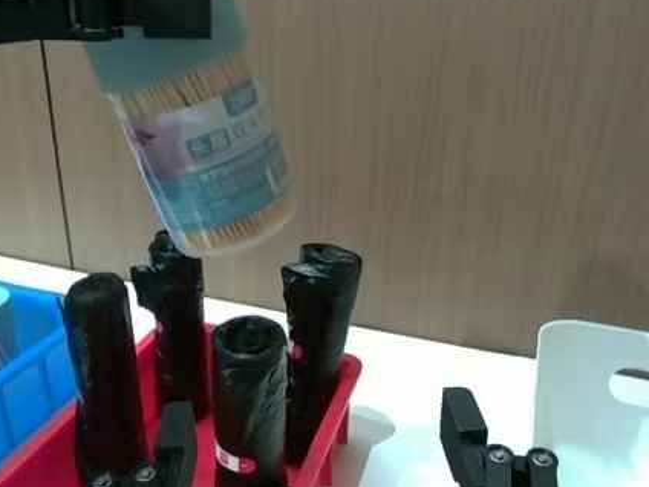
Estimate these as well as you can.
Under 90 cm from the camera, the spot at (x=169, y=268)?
Yes
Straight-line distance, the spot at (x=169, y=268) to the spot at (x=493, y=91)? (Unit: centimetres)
That's roughly 32.1 cm.
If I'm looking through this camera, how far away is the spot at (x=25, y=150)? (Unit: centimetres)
I'd say 71.0 cm.
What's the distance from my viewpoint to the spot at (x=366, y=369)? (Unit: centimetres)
That's 59.7 cm.
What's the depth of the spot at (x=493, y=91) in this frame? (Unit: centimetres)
Its depth is about 53.8 cm.
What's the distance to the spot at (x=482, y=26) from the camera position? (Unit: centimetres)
About 52.0 cm from the camera.
